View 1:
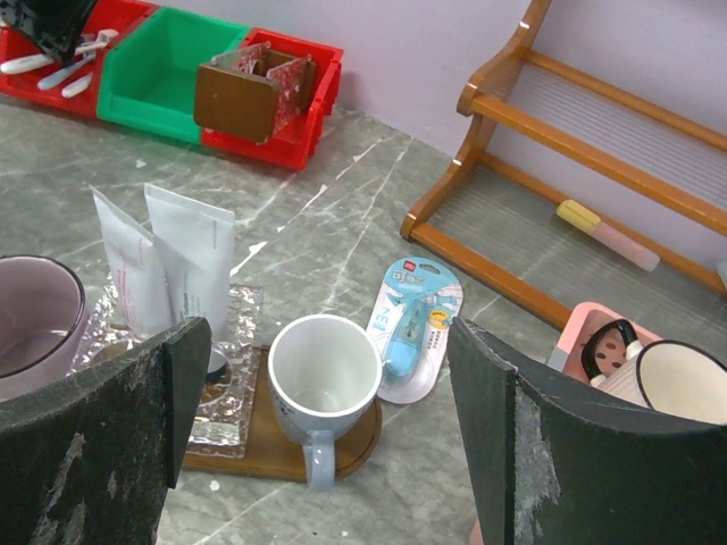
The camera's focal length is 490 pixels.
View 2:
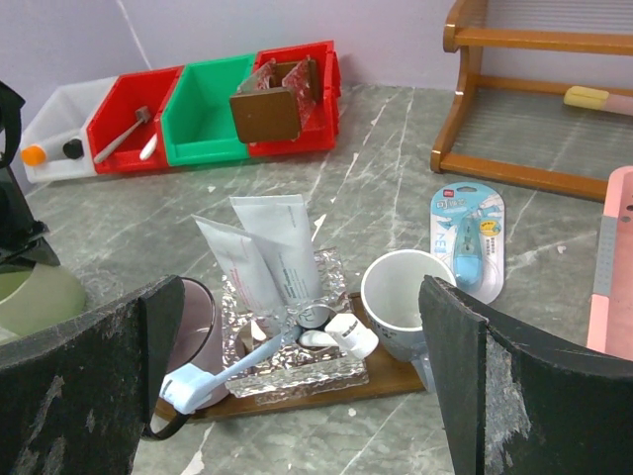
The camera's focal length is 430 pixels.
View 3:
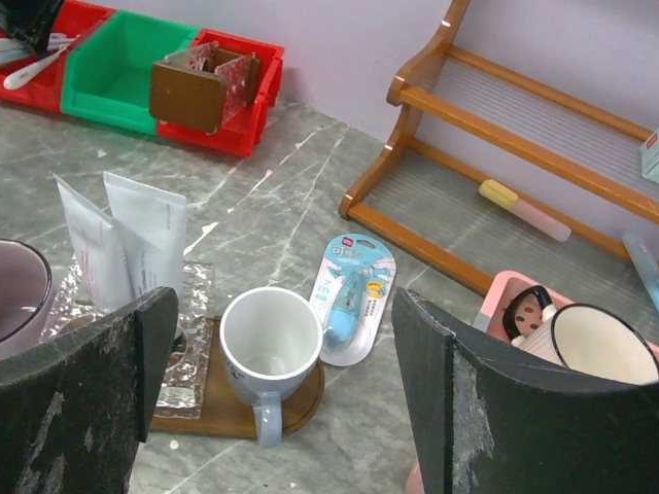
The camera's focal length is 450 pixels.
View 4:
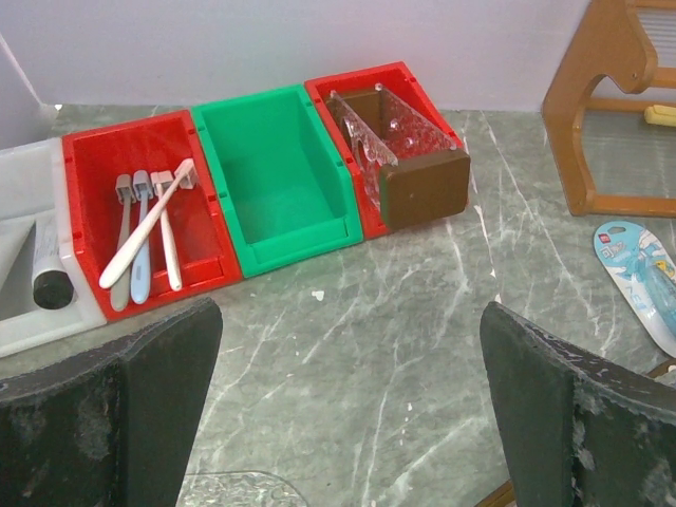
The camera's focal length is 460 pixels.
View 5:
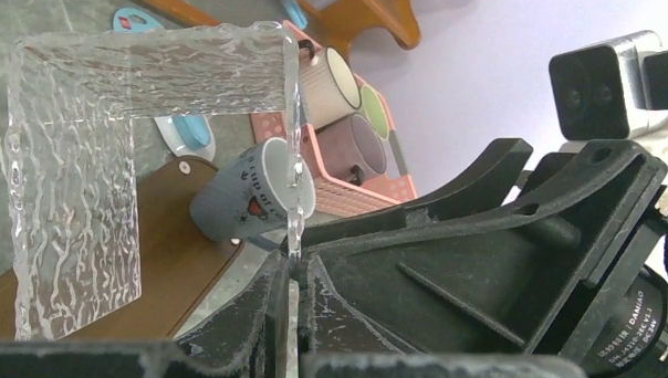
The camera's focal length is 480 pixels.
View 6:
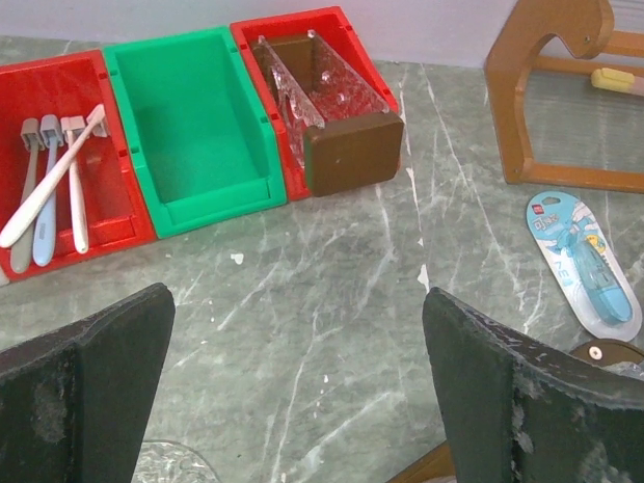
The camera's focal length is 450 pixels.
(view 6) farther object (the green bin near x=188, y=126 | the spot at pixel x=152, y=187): the green bin near x=188, y=126
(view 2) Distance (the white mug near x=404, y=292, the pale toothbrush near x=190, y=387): 189 mm
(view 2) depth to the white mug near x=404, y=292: 353 mm
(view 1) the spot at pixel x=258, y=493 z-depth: 349 mm
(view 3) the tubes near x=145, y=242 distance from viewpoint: 261 mm
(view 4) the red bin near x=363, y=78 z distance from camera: 500 mm
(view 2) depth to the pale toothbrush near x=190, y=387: 233 mm
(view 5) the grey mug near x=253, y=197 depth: 347 mm
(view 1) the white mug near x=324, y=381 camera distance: 359 mm
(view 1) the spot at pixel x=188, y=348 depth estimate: 129 mm
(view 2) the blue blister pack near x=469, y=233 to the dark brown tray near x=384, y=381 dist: 182 mm
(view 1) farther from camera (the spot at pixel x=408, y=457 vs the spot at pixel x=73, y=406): the spot at pixel x=408, y=457
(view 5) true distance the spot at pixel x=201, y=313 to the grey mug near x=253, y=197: 103 mm
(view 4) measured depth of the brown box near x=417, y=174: 371 mm
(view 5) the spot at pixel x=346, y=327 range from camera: 87 mm
